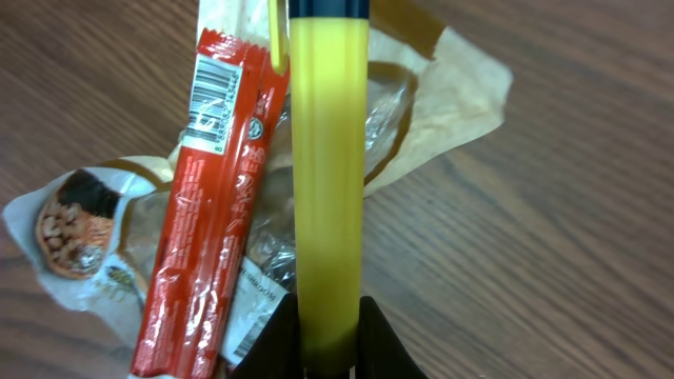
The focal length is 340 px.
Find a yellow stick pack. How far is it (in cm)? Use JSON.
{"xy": [328, 157], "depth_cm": 6.4}
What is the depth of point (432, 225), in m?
0.168
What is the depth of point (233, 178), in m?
0.120
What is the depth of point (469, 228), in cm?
16.8
